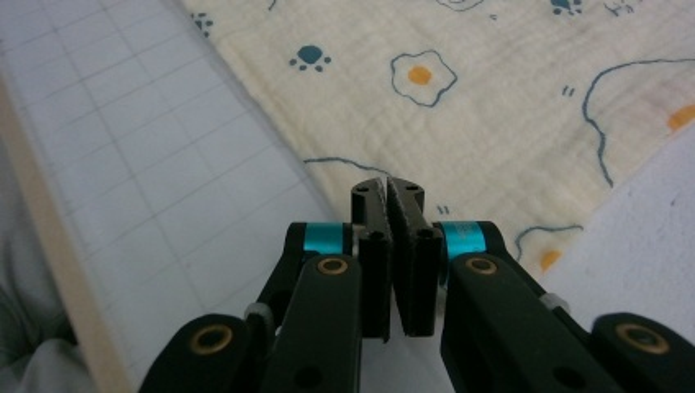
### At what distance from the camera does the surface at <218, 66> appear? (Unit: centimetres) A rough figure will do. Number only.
15

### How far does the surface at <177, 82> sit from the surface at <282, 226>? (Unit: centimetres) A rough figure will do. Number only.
8

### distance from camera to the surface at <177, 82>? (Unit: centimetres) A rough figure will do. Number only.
15

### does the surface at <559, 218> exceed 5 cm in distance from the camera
yes

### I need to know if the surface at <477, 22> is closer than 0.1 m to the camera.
no

